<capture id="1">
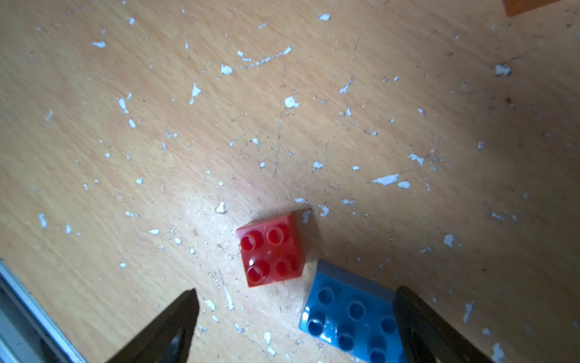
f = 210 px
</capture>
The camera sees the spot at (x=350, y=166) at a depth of 128 mm.
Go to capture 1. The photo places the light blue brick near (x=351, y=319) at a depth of 108 mm.
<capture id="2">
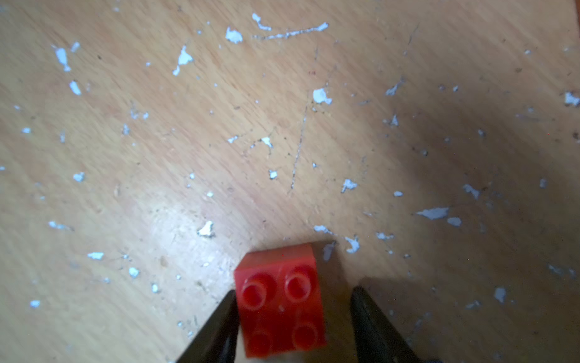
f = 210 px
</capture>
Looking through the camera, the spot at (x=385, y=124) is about 99 mm away.
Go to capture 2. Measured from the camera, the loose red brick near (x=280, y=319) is 78 mm away.
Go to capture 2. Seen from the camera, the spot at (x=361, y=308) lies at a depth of 85 mm.
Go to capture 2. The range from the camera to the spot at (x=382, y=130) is 99 mm.
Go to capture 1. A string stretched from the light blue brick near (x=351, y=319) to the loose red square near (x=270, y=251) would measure 52 mm.
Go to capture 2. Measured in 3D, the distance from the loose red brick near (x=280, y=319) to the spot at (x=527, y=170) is 128 mm.
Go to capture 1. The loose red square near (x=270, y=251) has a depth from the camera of 116 mm.
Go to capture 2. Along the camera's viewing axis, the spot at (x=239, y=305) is 78 mm out.
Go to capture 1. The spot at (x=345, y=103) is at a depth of 128 mm.
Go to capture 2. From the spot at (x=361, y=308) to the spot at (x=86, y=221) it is 130 mm.
